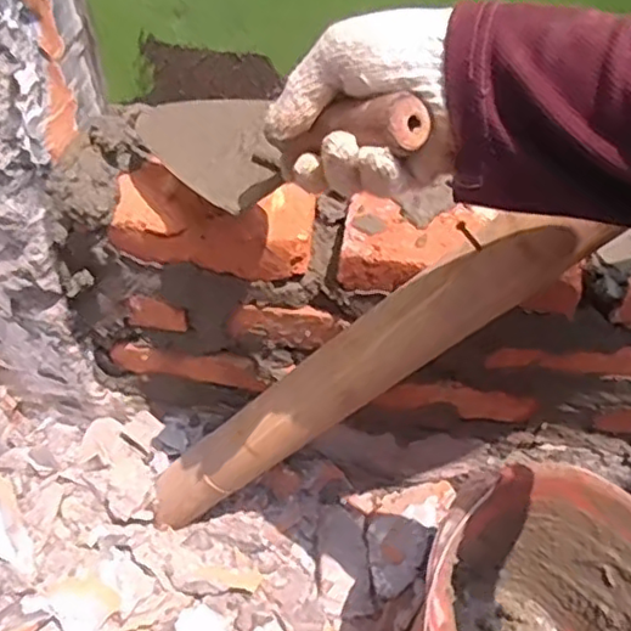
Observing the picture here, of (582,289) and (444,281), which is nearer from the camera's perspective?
(444,281)

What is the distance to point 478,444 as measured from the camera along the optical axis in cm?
74.0

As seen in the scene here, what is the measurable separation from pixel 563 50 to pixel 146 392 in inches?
21.43

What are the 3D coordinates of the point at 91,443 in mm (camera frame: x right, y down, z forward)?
(-228, 131, 753)

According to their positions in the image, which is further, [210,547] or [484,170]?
[210,547]

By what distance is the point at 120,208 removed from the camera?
2.004 ft

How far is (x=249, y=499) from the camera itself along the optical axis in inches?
29.96

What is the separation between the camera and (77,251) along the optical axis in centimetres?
62.8

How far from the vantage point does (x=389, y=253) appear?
582 millimetres

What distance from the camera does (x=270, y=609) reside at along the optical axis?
0.69 meters

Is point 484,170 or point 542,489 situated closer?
point 484,170

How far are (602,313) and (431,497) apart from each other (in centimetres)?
26.1

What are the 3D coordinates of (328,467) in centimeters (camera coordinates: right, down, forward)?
(1.4, 16.0, 76.6)

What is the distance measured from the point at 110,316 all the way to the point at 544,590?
18.74 inches

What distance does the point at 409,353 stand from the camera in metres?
0.52

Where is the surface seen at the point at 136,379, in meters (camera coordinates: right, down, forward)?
(-0.180, 0.065, 0.743)

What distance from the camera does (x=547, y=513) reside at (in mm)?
638

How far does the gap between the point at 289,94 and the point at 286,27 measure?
0.21 m

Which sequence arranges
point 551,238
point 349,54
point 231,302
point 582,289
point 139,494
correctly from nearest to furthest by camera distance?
point 349,54 < point 551,238 < point 582,289 < point 231,302 < point 139,494

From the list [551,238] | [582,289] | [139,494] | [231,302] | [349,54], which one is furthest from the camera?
[139,494]

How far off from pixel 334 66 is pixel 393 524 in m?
0.50

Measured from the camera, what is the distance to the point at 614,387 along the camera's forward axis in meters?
0.66

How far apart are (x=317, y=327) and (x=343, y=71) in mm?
310
